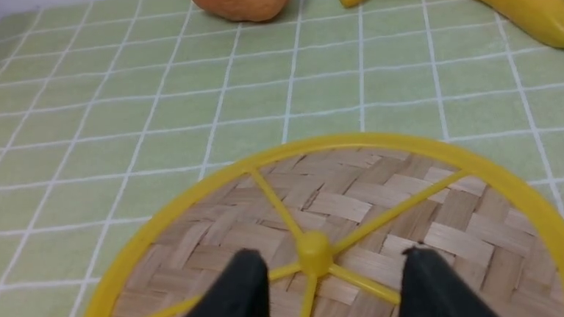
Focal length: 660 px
In camera coordinates, the spot at (4, 76) has a depth of 49.1 centimetres.
From the viewpoint of this photo, the spot at (54, 143) is 41.5 centimetres away.
From where the picture was taken, the lid at pixel (434, 213) is about 29.4 centimetres away.
For the spot at (514, 218) versus the spot at (262, 143), the deeper object is the spot at (262, 143).
The camera sees the spot at (90, 292) at a depth of 31.8 centimetres.
The depth of the spot at (330, 108) is 38.1 centimetres.
The spot at (254, 8) sits 45.3 centimetres from the camera.
